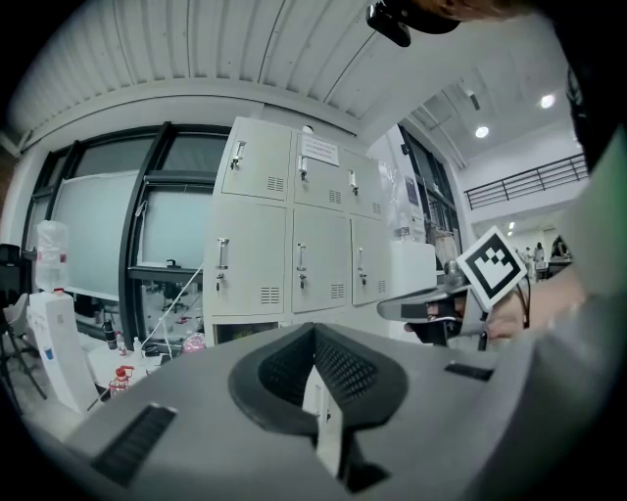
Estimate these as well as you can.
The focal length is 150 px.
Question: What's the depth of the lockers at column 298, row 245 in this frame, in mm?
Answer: Approximately 589 mm.

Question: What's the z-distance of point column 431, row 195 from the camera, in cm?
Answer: 292.0 cm.

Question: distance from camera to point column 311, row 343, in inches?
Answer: Close to 3.8 in.

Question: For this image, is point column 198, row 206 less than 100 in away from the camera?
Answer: Yes.

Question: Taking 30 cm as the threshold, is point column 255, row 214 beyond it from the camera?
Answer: Yes.

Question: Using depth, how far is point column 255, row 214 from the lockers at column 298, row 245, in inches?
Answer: 8.0 in or so.

